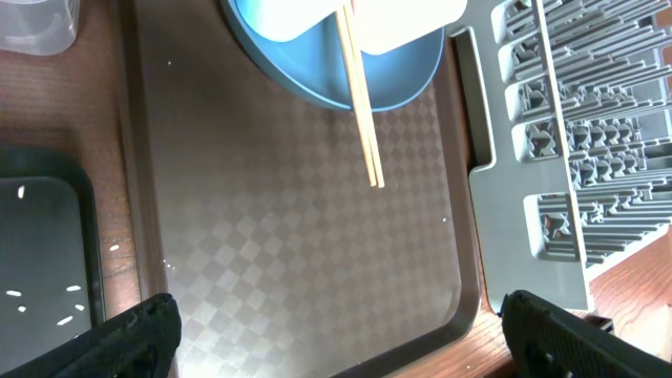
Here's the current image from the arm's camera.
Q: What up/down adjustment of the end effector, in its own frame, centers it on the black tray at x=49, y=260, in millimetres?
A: 45 mm down
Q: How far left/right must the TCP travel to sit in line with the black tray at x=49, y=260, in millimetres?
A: 158 mm to the left
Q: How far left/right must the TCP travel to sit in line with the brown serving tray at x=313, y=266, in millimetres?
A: 20 mm to the left
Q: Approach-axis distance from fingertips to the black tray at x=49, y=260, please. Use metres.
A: Approximately 0.08 m
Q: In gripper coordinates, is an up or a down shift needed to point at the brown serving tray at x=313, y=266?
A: Down
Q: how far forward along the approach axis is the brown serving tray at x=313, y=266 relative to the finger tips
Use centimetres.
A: Approximately 14 cm
